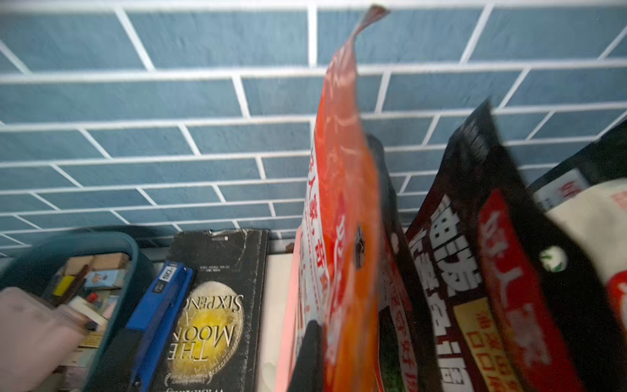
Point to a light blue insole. This photo doesn't show any light blue insole.
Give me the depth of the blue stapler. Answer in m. 0.258m or so.
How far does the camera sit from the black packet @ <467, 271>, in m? Close to 0.164m.
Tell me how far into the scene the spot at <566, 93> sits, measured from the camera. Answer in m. Somewhere near 0.210m.
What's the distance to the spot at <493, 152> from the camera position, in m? Estimated at 0.140m.
